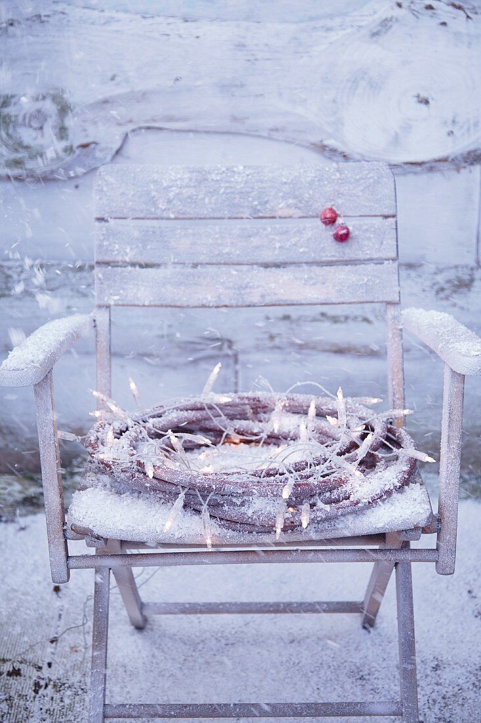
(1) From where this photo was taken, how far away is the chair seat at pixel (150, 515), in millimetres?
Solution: 1156 millimetres.
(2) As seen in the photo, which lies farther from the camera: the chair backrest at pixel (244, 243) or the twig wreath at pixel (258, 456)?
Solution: The chair backrest.
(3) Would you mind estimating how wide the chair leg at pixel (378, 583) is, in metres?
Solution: 0.026 metres.
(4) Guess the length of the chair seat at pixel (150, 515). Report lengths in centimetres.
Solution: 40.9 centimetres.
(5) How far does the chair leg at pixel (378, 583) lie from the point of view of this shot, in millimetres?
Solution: 1430 millimetres.
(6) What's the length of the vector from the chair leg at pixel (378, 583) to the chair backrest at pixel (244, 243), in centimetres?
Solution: 52.6 centimetres.
